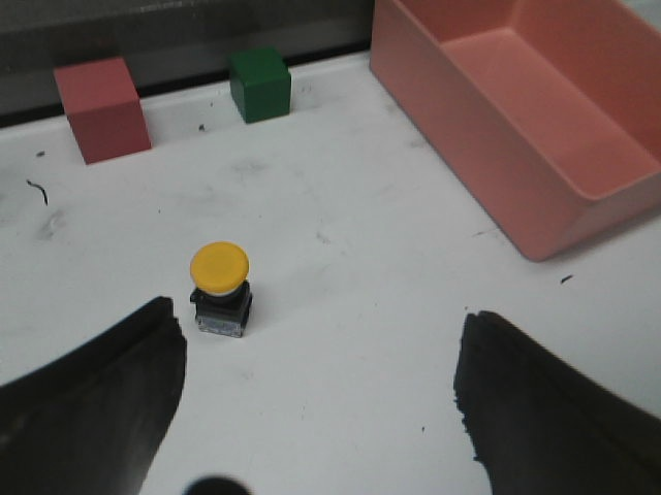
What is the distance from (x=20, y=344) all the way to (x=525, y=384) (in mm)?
373

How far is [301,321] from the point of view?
388 millimetres

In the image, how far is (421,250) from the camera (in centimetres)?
44.0

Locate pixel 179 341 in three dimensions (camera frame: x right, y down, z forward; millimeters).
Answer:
(-32, 25, 107)

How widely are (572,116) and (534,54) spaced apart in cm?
11.5

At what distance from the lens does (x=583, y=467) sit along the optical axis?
0.071 m

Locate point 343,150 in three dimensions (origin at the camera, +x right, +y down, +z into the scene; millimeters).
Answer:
(12, -75, 506)

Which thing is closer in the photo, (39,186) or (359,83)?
(39,186)

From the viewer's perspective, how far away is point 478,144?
44.5 centimetres

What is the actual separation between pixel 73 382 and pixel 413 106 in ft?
1.591

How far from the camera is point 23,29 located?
0.417m

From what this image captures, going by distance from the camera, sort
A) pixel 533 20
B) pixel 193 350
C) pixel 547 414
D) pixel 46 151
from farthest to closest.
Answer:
1. pixel 533 20
2. pixel 46 151
3. pixel 193 350
4. pixel 547 414

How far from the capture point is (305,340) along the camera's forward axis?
1.238ft

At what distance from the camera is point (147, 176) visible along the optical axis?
462 millimetres

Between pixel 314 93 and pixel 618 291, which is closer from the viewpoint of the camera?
pixel 618 291

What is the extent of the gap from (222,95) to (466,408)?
48.6 centimetres

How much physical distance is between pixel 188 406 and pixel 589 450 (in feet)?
1.030

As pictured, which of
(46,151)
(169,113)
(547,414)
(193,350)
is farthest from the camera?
(169,113)

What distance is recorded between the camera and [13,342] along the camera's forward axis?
0.357m

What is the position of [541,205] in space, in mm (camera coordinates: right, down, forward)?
(168, -15, 406)

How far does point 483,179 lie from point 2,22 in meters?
0.428

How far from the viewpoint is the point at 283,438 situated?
33.3 cm

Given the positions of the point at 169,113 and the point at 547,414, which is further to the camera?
the point at 169,113
